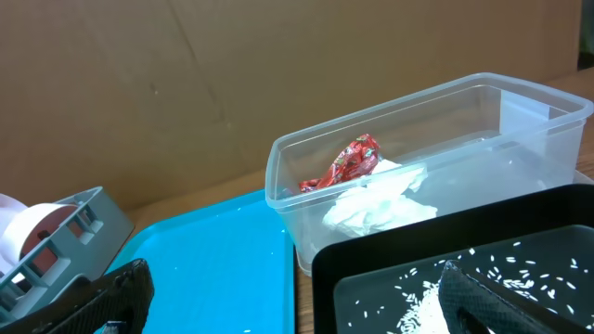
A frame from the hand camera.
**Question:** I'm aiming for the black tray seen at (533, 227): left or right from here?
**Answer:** Right

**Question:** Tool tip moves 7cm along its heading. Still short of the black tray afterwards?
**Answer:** Yes

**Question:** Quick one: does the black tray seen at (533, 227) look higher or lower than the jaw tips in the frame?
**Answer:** Higher

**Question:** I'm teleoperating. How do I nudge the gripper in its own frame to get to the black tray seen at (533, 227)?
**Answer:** 22.5cm right / 10.0cm down / 16.3cm forward

